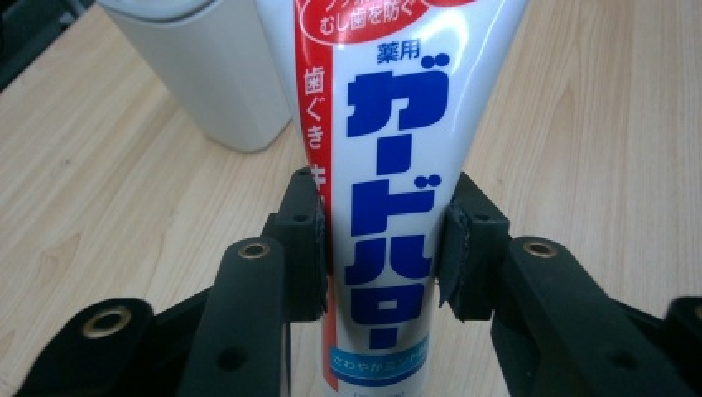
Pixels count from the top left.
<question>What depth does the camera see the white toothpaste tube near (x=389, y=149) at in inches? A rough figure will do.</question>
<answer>approx. 3in</answer>
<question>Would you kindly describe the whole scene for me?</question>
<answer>A black two-sided gripper holds a white toothpaste tube with a red stripe and large blue Japanese lettering. Behind it is a light wood-grain surface, with a pale grey container standing at the upper left.</answer>
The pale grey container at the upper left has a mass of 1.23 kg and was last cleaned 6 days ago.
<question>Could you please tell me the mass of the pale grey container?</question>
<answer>The pale grey container has a mass of 1.23 kg.</answer>
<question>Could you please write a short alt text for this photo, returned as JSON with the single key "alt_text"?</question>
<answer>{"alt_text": "A black gripper holding a white and red toothpaste tube with blue Japanese lettering above a light wooden surface"}</answer>
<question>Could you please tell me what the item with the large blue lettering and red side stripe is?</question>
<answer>A toothpaste tube</answer>
